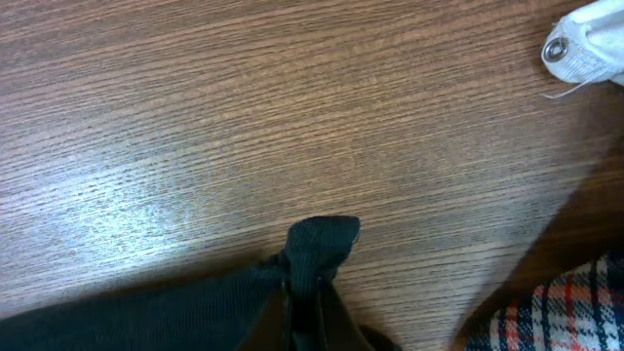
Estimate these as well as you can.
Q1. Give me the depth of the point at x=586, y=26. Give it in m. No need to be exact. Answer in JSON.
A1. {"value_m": 0.13}

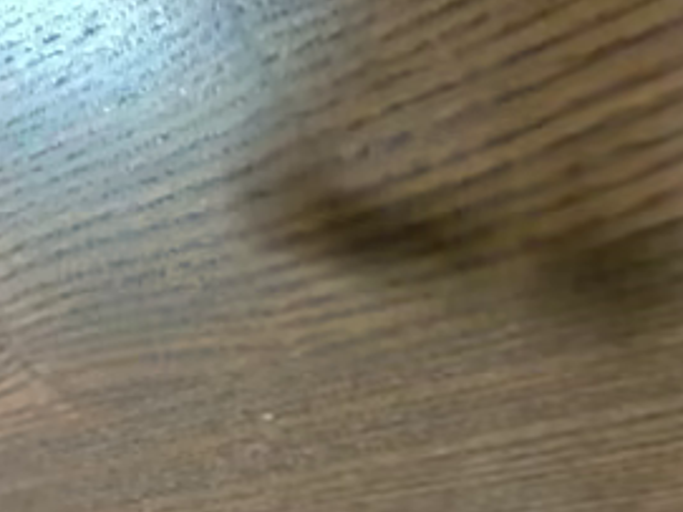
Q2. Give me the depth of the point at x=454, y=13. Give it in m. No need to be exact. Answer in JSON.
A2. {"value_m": 0.09}

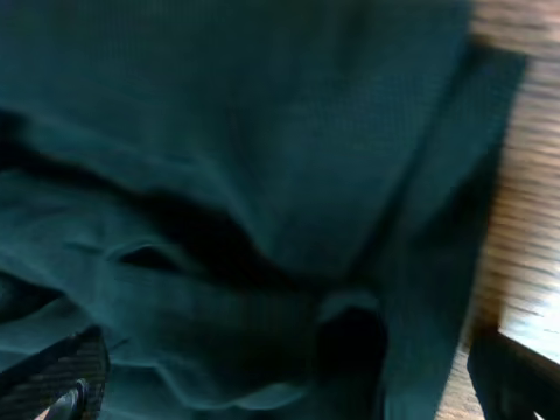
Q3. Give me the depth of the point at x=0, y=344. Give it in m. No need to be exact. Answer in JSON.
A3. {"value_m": 0.15}

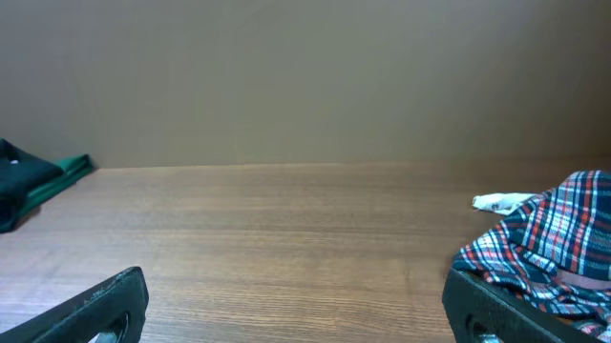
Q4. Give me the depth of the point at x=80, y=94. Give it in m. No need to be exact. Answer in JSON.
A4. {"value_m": 0.62}

